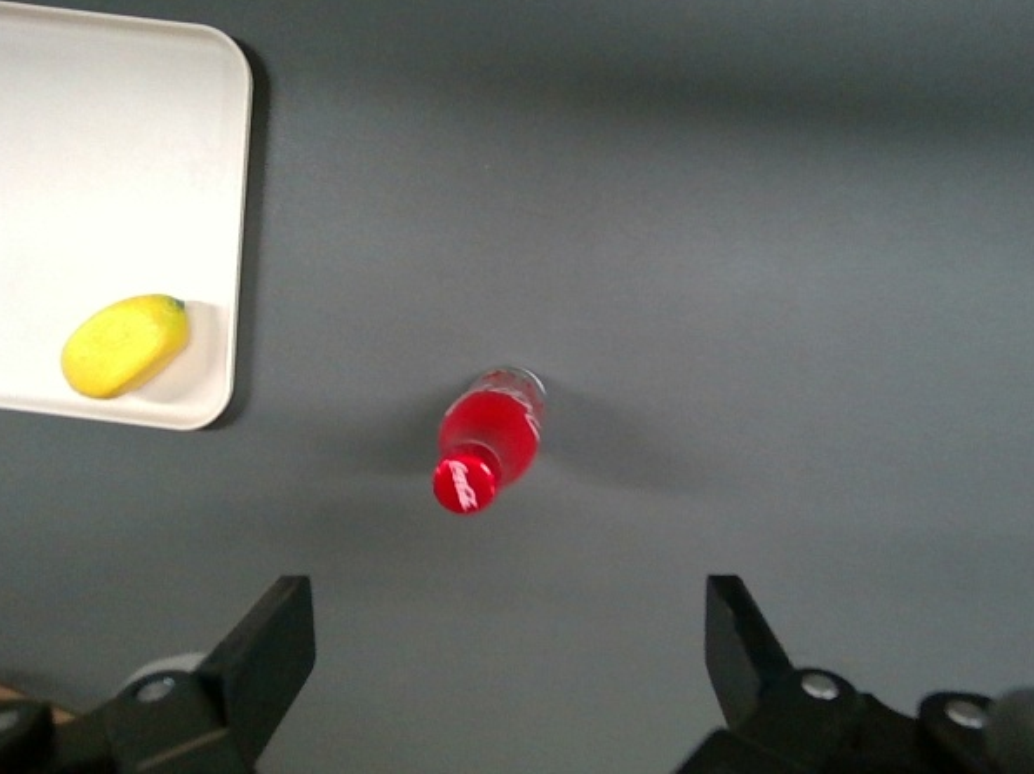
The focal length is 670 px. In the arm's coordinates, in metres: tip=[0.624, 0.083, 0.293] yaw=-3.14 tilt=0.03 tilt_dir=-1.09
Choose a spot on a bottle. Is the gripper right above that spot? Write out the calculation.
Bottle: pixel (491, 427)
Going straight down, the gripper lands at: (533, 422)
Gap right in the picture ≈ -0.018 m
Gap up in the picture ≈ 0.005 m
Picture right, in the arm's axes = (cos(yaw), sin(yaw)) = (cos(-3.14), sin(-3.14)) = (-1.000, -0.002)
Picture up, in the arm's axes = (-sin(yaw), cos(yaw)) = (0.002, -1.000)
Move = gap right × picture right + gap up × picture up = -0.018 × (-1.000, -0.002) + 0.005 × (0.002, -1.000) = (0.018, -0.005) m
Target = tip + move = (0.624, 0.083) + (0.018, -0.005) = (0.642, 0.078) m
Distance to move = √(0.018² + (-0.005)²) = 0.019 m
Lined up (within 0.02 m)? 0.019 < 0.02, so yes
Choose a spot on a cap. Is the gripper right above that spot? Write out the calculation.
Cap: pixel (463, 482)
Going straight down, the gripper lands at: (533, 422)
Gap right in the picture ≈ -0.026 m
Gap up in the picture ≈ -0.010 m
Picture right, in the arm's axes = (cos(yaw), sin(yaw)) = (cos(-3.14), sin(-3.14)) = (-1.000, -0.002)
Picture up, in the arm's axes = (-sin(yaw), cos(yaw)) = (0.002, -1.000)
Move = gap right × picture right + gap up × picture up = -0.026 × (-1.000, -0.002) + (-0.010) × (0.002, -1.000) = (0.026, 0.010) m
Target = tip + move = (0.624, 0.083) + (0.026, 0.010) = (0.650, 0.093) m
Distance to move = √(0.026² + 0.010²) = 0.028 m
Lined up (within 0.02 m)? 0.028 ≥ 0.02, so no
